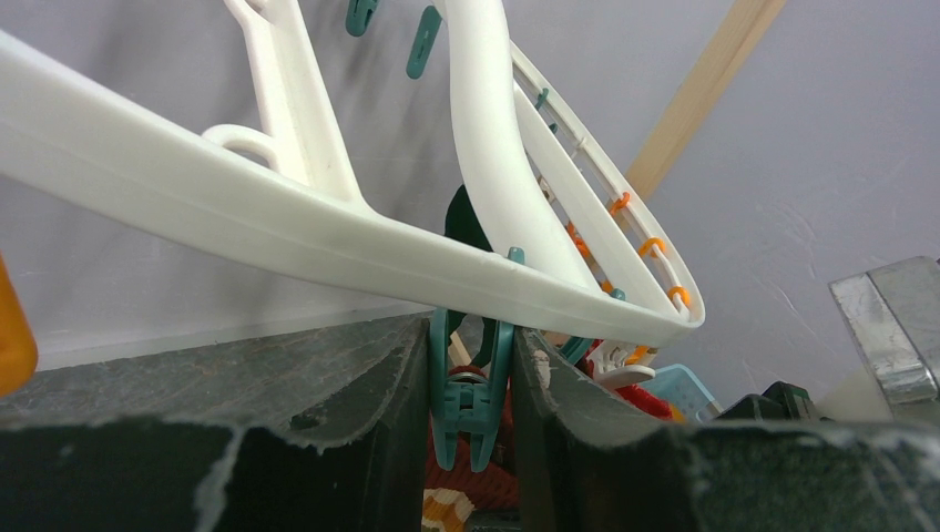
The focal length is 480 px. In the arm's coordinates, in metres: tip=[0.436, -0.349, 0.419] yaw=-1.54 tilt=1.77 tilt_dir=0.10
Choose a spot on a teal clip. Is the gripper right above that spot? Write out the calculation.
Teal clip: pixel (465, 401)
Where the gripper would land: (471, 327)
Offset right in the image ≈ -0.001 m
Offset up in the image ≈ -0.025 m
Image right, in the arm's axes = (cos(yaw), sin(yaw)) = (cos(-1.54), sin(-1.54)) = (0.031, -1.000)
Image up, in the arm's axes = (-sin(yaw), cos(yaw)) = (1.000, 0.031)
Move = offset right * image right + offset up * image up = -0.001 * (0.031, -1.000) + (-0.025) * (1.000, 0.031) = (-0.025, 0.000) m
Goal = tip + move = (0.436, -0.349) + (-0.025, 0.000) = (0.411, -0.349) m
Length of the move = sqrt((-0.025)^2 + 0.000^2) = 0.025 m
Lined up (within 0.02 m)? 0.025 >= 0.02, so no
